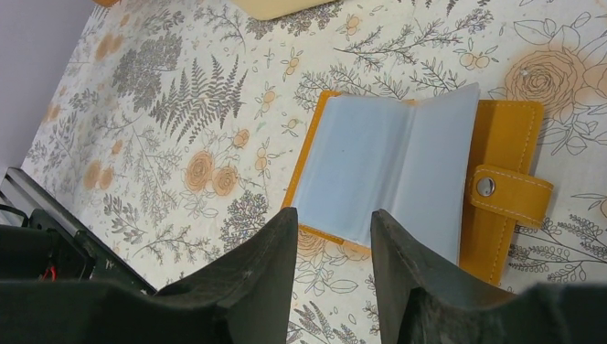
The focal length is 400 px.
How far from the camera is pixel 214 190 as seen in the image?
0.357 metres

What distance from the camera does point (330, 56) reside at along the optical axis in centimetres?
31.5

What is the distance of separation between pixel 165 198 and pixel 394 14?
0.896ft

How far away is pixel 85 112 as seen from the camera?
0.589 meters

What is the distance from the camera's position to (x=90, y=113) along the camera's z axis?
574 millimetres

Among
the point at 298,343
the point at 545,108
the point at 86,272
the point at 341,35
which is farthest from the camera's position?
the point at 86,272

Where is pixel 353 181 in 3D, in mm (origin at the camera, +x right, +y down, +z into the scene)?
(32, 6, 253)

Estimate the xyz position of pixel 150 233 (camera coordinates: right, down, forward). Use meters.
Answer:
(-0.149, 0.060, 0.400)

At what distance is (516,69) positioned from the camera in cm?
21.8

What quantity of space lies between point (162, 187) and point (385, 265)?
0.348 m

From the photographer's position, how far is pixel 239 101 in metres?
0.372

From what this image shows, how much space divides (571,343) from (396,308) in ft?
0.197

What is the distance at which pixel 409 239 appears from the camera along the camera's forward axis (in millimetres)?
107

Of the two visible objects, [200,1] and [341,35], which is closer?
[341,35]

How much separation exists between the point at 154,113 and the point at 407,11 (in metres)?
0.307

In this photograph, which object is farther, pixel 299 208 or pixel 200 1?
pixel 200 1

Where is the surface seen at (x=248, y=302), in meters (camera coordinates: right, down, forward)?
(-0.010, 0.023, 0.070)

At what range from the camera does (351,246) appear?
254mm

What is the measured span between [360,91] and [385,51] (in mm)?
34

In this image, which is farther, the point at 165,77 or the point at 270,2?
the point at 165,77

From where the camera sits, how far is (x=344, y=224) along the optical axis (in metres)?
0.249

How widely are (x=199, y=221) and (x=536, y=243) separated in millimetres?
267

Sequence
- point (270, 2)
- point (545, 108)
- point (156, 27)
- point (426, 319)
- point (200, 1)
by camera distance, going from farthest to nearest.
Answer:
1. point (156, 27)
2. point (200, 1)
3. point (270, 2)
4. point (545, 108)
5. point (426, 319)
